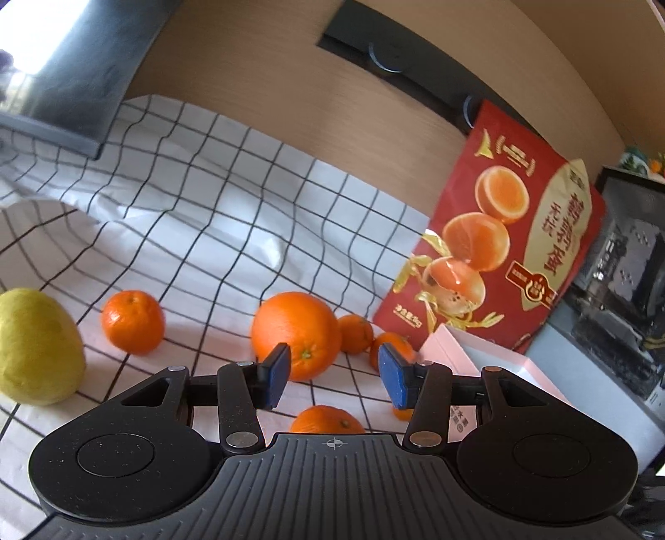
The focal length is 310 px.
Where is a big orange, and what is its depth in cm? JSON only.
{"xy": [296, 319], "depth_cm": 21.5}
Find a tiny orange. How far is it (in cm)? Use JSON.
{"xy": [132, 317], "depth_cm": 16.7}
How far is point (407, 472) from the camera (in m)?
0.047
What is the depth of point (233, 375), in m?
0.091
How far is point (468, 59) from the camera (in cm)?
34.1
